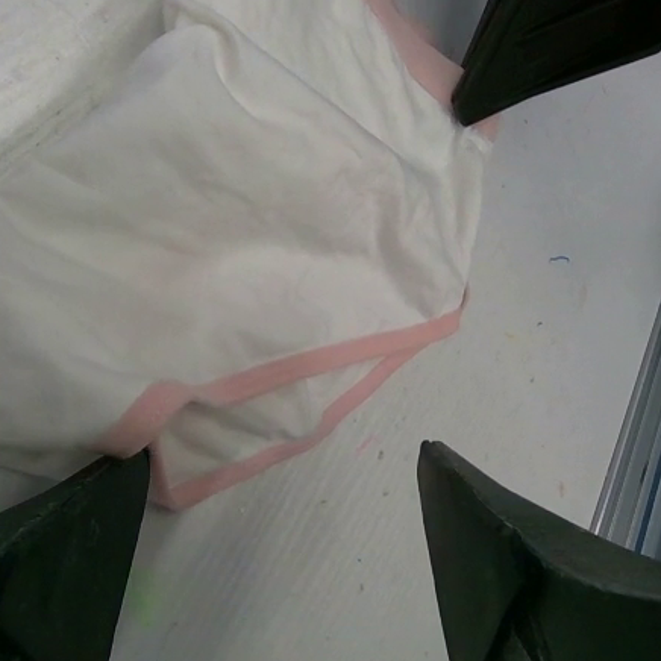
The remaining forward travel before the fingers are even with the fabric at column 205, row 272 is 5 cm.
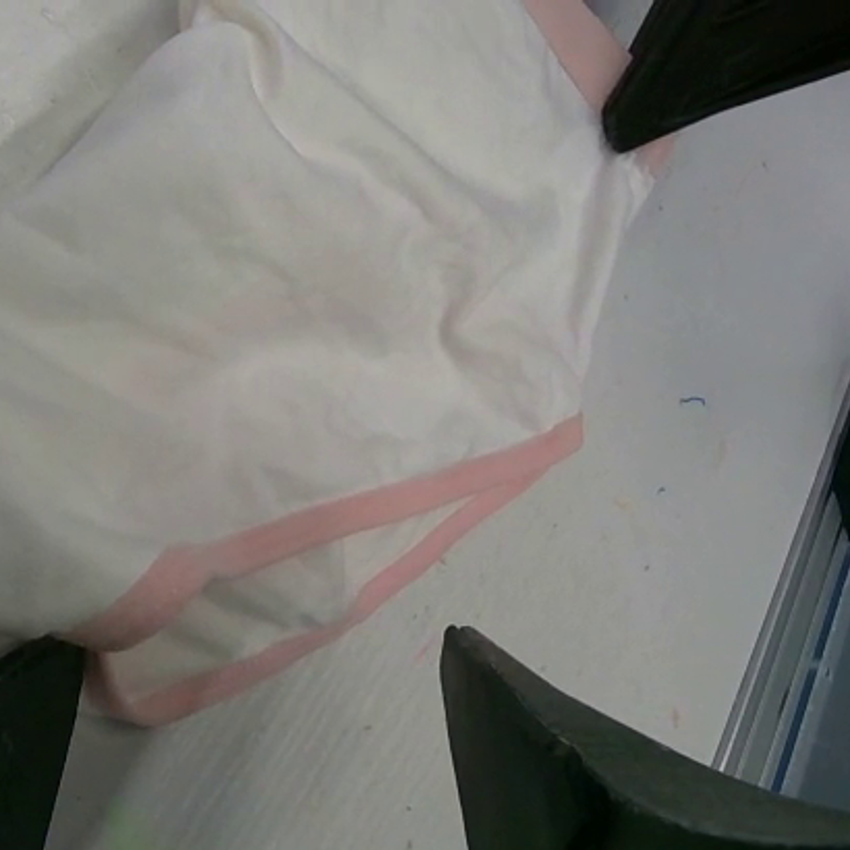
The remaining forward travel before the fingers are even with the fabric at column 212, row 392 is 4 cm.
